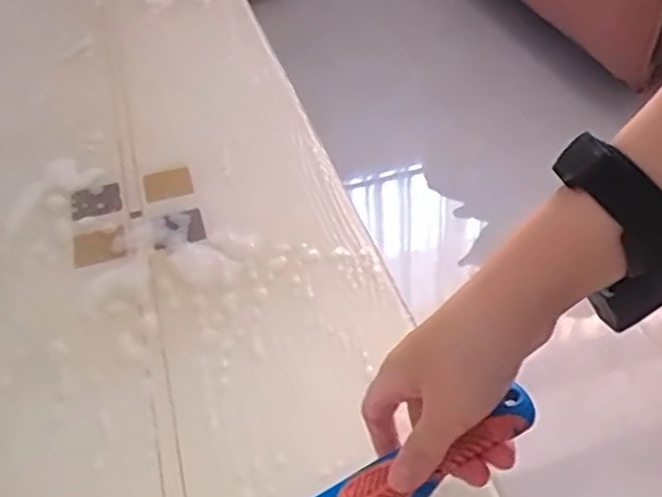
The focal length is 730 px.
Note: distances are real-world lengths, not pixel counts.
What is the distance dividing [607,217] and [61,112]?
611 mm

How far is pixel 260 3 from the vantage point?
79.13 inches

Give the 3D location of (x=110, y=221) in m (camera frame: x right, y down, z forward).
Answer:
(-0.179, -0.022, 0.583)

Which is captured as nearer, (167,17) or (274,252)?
(274,252)

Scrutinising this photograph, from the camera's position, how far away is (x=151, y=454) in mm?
426

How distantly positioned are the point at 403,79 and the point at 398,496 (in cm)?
165.7

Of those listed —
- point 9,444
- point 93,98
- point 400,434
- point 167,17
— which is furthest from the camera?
point 167,17

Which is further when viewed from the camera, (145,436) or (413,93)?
(413,93)

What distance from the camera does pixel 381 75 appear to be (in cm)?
186.9

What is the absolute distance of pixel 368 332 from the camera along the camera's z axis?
48.6cm

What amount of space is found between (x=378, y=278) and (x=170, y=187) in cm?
21.0

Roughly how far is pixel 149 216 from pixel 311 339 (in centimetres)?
18.9

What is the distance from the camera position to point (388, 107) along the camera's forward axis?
1930mm

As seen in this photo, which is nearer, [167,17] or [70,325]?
[70,325]

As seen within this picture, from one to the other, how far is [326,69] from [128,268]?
1.368 m

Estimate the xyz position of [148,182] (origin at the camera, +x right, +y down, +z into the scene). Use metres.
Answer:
(-0.157, -0.057, 0.615)

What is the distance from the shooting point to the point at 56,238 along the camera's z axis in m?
0.573

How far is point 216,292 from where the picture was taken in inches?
20.53

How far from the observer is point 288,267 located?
0.535m

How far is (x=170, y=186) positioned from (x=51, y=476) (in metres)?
0.271

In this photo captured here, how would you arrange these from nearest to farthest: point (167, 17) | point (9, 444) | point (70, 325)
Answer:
point (9, 444) < point (70, 325) < point (167, 17)

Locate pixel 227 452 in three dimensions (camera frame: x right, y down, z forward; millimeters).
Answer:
(-60, 117, 428)

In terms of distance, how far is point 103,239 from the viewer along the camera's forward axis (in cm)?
56.8
